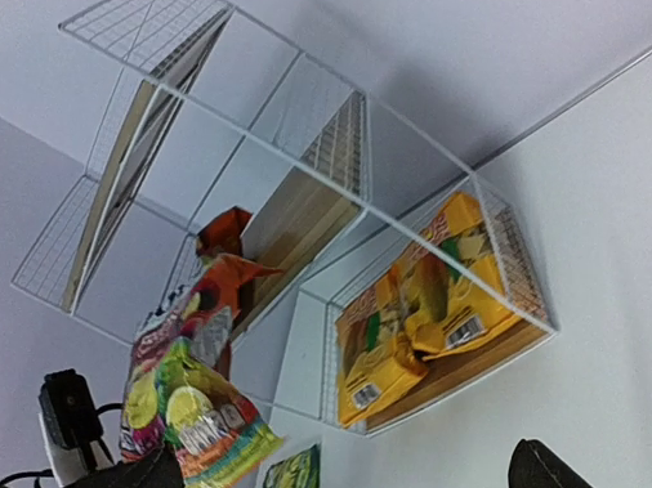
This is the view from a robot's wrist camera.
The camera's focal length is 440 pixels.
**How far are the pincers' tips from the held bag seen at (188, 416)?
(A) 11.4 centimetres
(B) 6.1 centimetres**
A

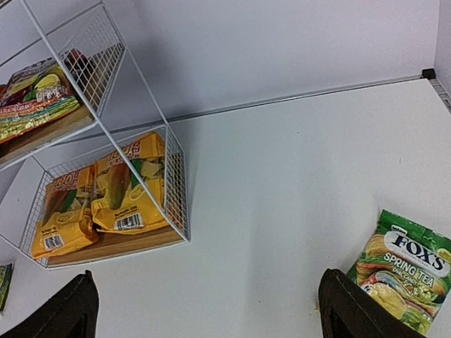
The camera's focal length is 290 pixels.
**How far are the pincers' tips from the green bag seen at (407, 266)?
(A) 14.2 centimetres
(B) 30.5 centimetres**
B

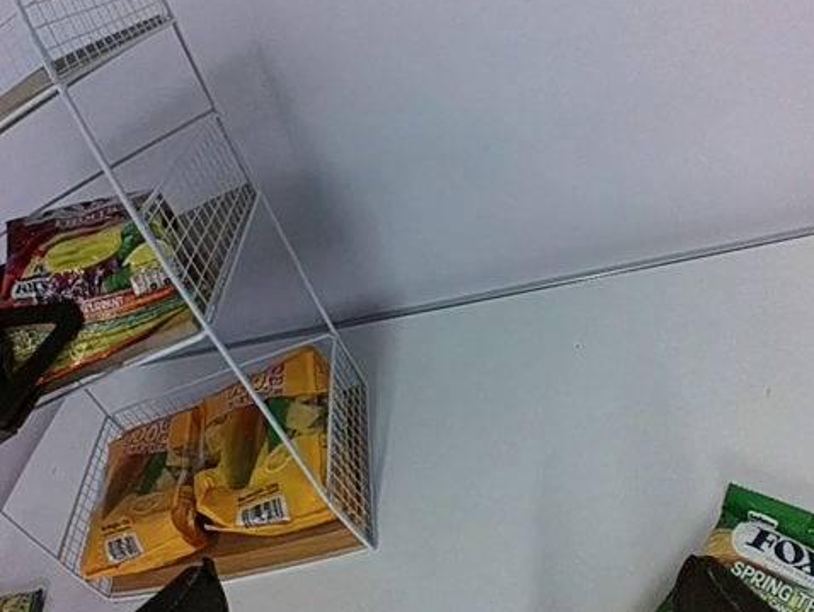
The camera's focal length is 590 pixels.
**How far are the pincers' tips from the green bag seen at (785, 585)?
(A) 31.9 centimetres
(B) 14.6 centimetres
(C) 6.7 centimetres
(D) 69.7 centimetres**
A

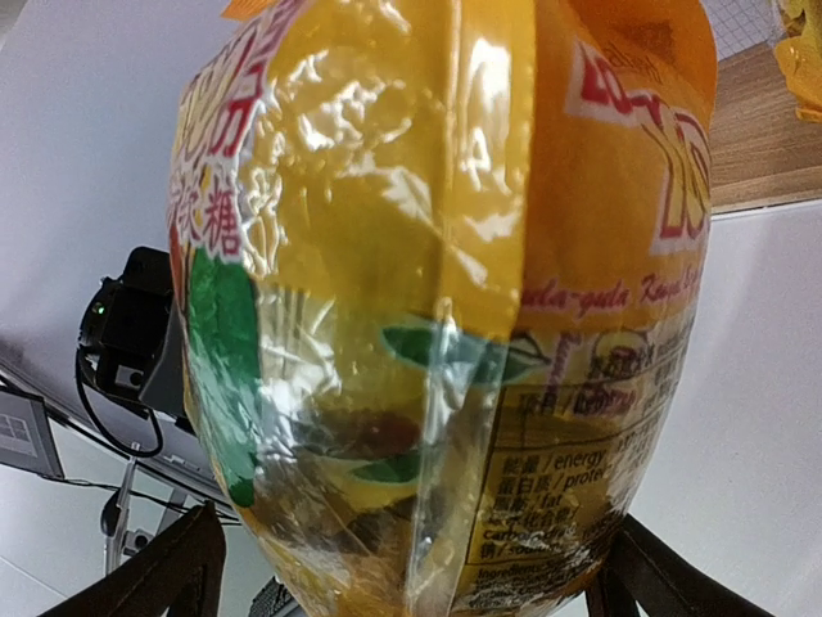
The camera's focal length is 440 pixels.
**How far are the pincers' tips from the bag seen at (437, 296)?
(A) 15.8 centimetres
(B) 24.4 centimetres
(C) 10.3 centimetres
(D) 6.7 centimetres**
D

